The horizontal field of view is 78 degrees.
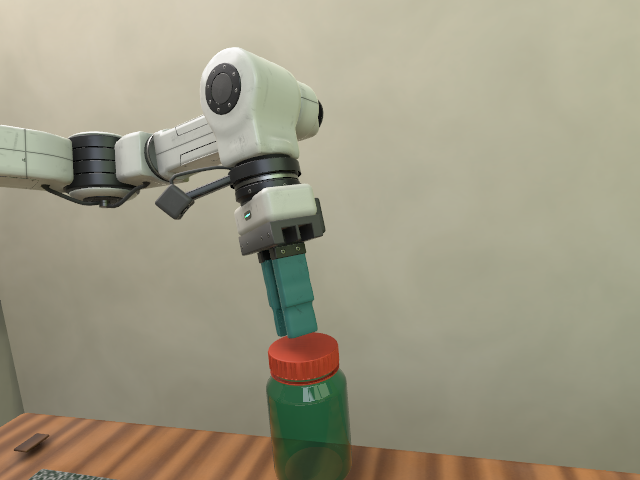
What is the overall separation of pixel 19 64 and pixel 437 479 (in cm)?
179.3

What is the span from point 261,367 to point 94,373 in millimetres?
728

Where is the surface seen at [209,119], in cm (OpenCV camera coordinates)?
(-10.4, -11.4, 37.4)

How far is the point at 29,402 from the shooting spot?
5.577 ft

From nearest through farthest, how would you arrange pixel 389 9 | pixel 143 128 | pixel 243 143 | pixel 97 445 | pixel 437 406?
1. pixel 243 143
2. pixel 97 445
3. pixel 389 9
4. pixel 437 406
5. pixel 143 128

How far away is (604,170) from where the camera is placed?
102.4 cm

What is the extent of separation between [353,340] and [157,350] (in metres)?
0.750

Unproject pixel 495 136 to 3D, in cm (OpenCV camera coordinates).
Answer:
(47.6, -28.1, 107.4)

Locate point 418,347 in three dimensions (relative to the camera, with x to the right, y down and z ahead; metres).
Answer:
(0.306, 0.334, 1.230)

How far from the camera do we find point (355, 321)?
126.6 centimetres

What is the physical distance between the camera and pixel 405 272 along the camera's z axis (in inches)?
47.21

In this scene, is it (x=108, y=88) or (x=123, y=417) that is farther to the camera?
(x=123, y=417)

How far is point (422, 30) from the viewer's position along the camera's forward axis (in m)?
1.073

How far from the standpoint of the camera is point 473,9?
1035 mm

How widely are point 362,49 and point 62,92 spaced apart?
1060mm

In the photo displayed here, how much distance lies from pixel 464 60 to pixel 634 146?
18.85 inches

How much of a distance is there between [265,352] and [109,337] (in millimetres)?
645

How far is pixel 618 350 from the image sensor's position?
1.090m

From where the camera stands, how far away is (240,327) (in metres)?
1.376

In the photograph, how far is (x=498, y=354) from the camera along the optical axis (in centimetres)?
117.3

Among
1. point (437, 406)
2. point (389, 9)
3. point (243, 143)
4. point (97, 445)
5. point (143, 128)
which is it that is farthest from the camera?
point (143, 128)

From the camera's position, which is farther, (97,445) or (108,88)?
(108,88)

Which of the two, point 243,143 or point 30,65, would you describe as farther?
point 30,65
